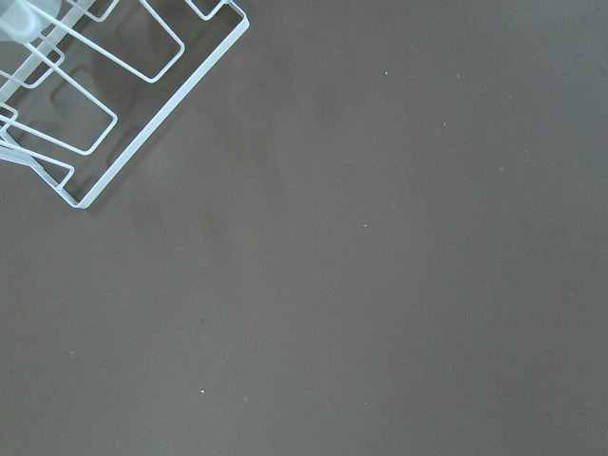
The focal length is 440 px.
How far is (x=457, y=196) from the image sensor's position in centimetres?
37.4

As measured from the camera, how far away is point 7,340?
40.7cm

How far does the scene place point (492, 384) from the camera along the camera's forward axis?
0.367 meters

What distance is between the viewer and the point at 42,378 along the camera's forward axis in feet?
1.322

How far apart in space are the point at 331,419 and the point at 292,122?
0.259 meters

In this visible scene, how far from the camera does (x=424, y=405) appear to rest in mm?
371

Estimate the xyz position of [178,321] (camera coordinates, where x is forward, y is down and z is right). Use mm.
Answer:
(393, 81, -112)

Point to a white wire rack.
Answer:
(104, 95)

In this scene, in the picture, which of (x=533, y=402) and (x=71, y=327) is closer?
(x=533, y=402)

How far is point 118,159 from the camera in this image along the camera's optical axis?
39.6 cm

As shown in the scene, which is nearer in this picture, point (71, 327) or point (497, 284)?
point (497, 284)

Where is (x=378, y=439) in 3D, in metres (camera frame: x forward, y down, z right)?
(0.374, 0.177, 0.063)

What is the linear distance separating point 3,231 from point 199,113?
8.45 inches

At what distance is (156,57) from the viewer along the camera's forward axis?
0.401 m

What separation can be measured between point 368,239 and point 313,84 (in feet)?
0.475

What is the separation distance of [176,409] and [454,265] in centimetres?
27.3

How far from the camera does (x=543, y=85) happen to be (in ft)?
1.215
